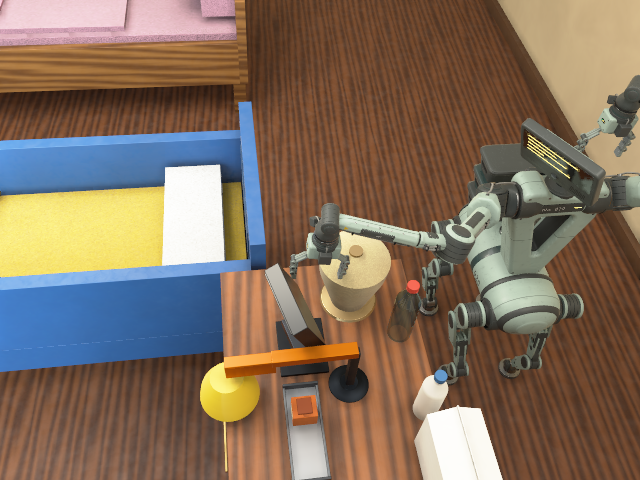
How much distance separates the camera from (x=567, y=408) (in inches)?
99.46

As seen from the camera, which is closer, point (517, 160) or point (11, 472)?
point (517, 160)

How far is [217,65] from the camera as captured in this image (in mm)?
3274

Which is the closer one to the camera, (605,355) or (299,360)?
(299,360)

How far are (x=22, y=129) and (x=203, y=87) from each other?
1.058 meters

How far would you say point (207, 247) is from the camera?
86.24 inches

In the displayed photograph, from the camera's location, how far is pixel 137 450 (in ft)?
7.593

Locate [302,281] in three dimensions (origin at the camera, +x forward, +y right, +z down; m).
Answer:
(1.929, -0.056, 0.134)

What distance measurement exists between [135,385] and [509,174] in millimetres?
1688

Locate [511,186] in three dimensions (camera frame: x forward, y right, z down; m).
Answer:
(1.805, 0.576, -0.161)

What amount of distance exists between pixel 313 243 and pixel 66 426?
1481 millimetres

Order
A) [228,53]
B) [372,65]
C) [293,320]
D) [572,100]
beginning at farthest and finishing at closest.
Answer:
[372,65] > [572,100] > [228,53] > [293,320]

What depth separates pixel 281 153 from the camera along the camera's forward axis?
3377mm

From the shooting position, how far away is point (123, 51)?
313.0 centimetres

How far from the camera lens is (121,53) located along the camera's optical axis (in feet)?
10.295

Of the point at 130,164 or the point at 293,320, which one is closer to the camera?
the point at 293,320

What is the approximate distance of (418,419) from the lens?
5.464 ft

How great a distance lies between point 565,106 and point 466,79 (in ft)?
2.140

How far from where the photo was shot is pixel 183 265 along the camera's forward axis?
198.9 cm

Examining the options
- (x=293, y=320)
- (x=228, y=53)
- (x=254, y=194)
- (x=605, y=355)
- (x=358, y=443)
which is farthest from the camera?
(x=228, y=53)

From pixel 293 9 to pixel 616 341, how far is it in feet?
10.004

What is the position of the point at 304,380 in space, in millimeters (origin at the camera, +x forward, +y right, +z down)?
(1718, -44, 402)

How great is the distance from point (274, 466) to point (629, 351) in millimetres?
1909
